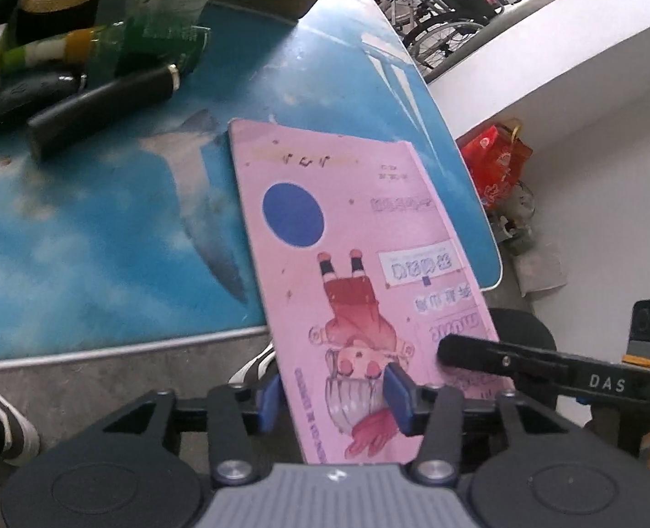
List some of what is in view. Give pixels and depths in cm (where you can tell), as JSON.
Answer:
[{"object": "blue table", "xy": [81, 252], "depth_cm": 11.6}, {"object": "thin pink book", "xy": [356, 234], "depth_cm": 19.9}, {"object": "shoe", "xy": [3, 417]}, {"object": "green bottle", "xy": [81, 42]}, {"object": "red bag", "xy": [497, 161], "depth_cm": 100.8}]

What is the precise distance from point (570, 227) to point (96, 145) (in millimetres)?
1644

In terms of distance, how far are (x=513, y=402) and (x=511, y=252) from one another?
1.585 meters

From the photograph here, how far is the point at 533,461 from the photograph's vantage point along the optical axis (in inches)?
2.03

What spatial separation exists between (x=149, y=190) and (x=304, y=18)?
25.1cm

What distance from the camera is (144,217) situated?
5.42 inches

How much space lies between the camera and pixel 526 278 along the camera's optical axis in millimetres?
1353

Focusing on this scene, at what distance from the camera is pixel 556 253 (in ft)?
4.223

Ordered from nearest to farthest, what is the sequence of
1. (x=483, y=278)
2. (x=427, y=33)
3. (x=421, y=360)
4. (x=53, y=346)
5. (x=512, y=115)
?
(x=53, y=346), (x=421, y=360), (x=483, y=278), (x=512, y=115), (x=427, y=33)

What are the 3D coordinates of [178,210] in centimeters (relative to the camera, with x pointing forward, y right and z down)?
(14.9, -6.9, -2.6)

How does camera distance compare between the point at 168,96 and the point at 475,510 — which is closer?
the point at 475,510

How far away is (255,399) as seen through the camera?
9.6cm

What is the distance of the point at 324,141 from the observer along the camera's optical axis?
218 mm

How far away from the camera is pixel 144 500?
0.043 metres

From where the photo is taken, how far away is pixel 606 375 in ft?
0.402

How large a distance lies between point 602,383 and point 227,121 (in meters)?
0.253

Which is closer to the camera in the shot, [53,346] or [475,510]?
[475,510]

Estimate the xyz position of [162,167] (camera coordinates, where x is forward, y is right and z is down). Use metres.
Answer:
(0.150, -0.080, -0.049)
